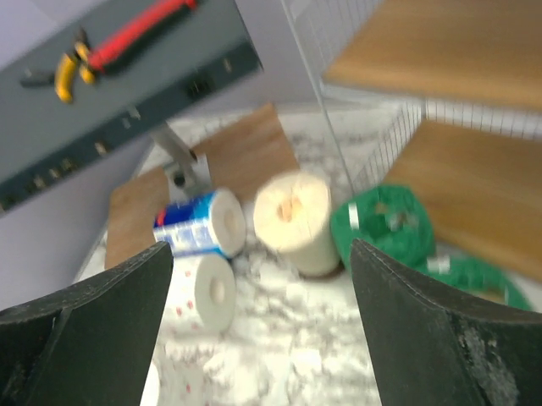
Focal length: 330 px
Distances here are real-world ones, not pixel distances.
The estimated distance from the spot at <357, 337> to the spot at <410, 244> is 16.7cm.
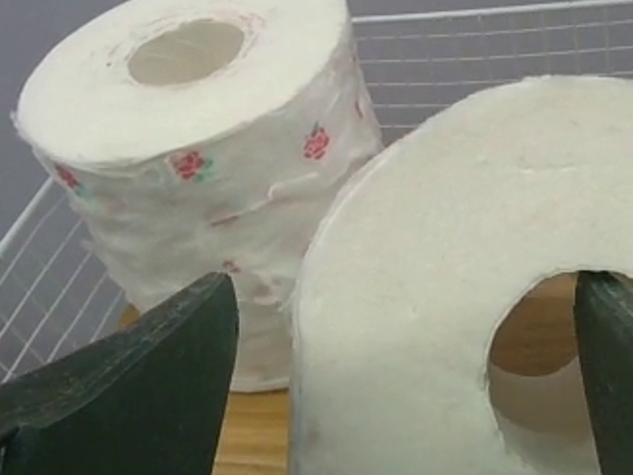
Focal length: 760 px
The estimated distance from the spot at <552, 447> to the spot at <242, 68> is 14.6cm.
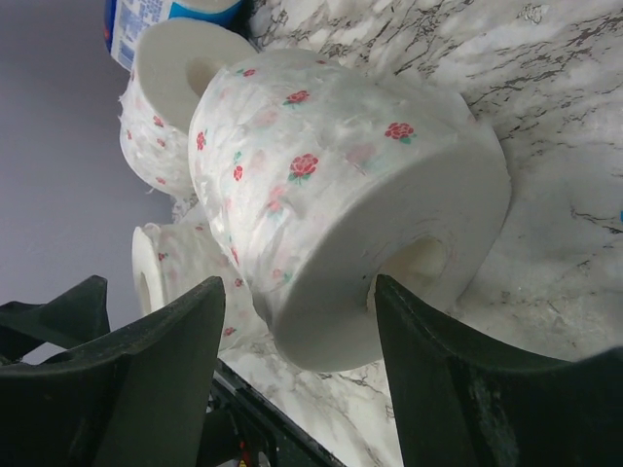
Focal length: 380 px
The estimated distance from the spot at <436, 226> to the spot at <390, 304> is 3.7cm.
